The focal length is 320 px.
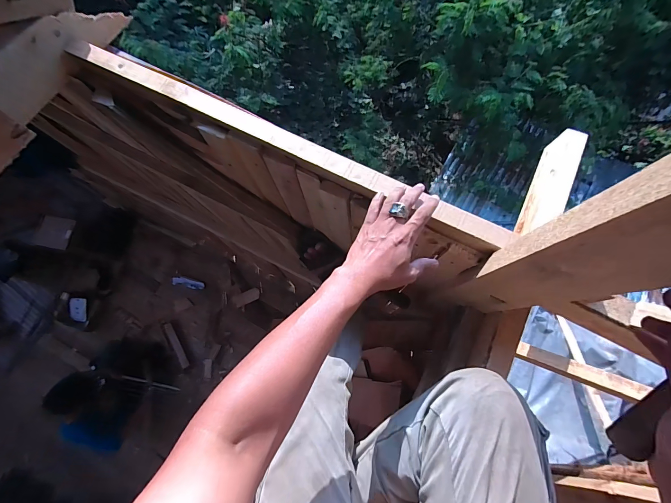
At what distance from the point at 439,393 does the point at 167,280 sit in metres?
2.638

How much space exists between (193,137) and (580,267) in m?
0.635

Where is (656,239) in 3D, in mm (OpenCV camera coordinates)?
(216, -8, 219)

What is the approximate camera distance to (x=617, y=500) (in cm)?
40.4

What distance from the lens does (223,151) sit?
0.586m

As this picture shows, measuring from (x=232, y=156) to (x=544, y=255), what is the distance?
512mm

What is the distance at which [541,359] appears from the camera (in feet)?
2.537

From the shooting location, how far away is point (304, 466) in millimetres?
446

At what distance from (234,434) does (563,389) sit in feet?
8.925

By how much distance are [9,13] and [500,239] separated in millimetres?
826

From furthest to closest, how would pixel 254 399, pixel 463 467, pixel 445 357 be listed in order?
pixel 445 357 > pixel 463 467 > pixel 254 399

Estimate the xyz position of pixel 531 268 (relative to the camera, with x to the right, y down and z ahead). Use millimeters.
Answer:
(211, 18, 350)

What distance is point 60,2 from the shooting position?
0.556 metres

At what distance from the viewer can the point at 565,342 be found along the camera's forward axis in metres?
2.382

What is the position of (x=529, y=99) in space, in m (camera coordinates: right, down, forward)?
(1.400, -1.099, 2.343)

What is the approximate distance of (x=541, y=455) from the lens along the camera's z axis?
393 millimetres

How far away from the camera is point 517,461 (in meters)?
0.373

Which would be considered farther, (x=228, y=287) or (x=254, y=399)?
(x=228, y=287)

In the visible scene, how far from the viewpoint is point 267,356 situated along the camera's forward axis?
1.012ft

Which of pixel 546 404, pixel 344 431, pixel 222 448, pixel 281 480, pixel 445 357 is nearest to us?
pixel 222 448

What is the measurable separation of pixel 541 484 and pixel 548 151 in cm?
62.6

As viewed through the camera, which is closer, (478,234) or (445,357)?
(478,234)

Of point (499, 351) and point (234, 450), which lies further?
point (499, 351)
